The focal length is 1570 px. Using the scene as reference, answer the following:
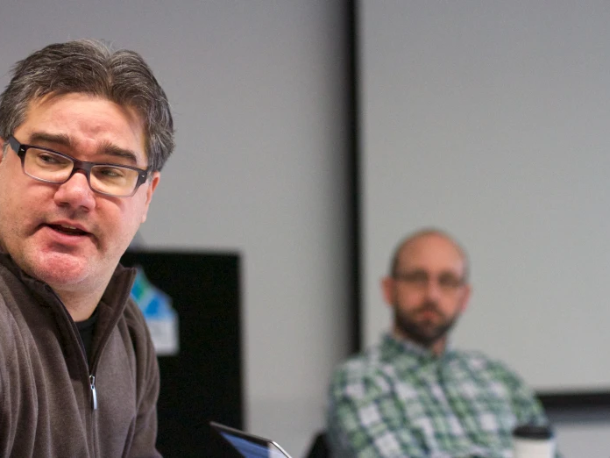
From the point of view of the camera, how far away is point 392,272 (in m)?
6.26

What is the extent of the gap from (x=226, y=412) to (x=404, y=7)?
2.43m

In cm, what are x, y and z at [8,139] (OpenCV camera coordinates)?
(-50, -15, 267)

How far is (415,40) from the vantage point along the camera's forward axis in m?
7.15

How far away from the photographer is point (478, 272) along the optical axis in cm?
720

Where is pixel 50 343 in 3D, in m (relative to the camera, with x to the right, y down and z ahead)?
(-0.41, 0.18, 2.50)

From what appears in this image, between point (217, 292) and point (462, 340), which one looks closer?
point (217, 292)

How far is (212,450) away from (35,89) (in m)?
2.89

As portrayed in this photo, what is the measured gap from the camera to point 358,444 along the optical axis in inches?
204

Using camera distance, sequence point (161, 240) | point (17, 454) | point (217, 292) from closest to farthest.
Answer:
point (17, 454)
point (217, 292)
point (161, 240)

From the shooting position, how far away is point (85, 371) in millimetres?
2624

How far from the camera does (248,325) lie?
22.4 feet

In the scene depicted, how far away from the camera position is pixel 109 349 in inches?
113

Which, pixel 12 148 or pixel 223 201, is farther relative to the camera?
pixel 223 201

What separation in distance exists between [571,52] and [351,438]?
303 centimetres

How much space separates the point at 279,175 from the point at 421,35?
94 centimetres

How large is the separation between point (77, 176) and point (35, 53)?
0.91ft

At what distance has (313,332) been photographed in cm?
696

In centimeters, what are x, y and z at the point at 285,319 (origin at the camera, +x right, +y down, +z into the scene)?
(-9, 40, 690)

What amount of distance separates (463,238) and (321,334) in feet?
2.61

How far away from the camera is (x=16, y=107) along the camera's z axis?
2649mm

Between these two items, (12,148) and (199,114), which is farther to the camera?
(199,114)

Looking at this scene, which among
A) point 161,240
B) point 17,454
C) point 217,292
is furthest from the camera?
point 161,240
